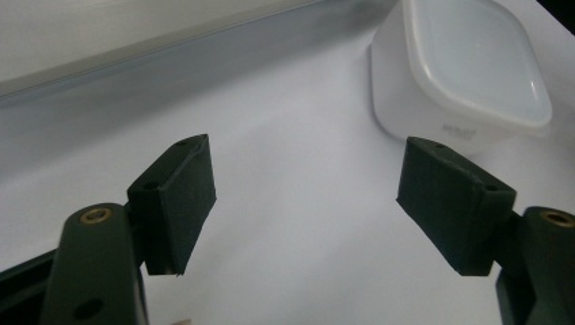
the container seen at (463, 75) depth (from camera)	19 centimetres.
excess range of the point at (84, 141) relative to the point at (27, 275)	10 centimetres.
lens-to-point at (247, 67) distance	22 centimetres.
the point at (426, 56) z distance from camera	19 centimetres.
